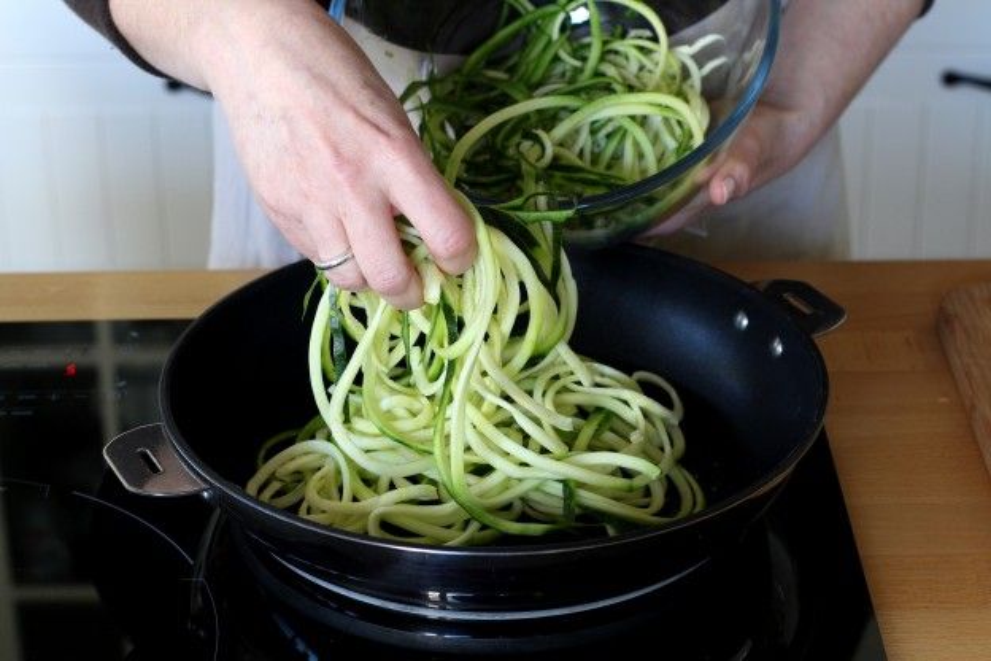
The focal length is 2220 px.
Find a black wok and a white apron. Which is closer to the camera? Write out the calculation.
Black wok: at (620, 323), depth ~ 100.0 cm
White apron: at (713, 239), depth ~ 122.0 cm
Depths: 100.0 < 122.0
Answer: black wok
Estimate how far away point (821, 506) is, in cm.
91.9
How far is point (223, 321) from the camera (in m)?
0.939
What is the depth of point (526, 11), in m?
0.984
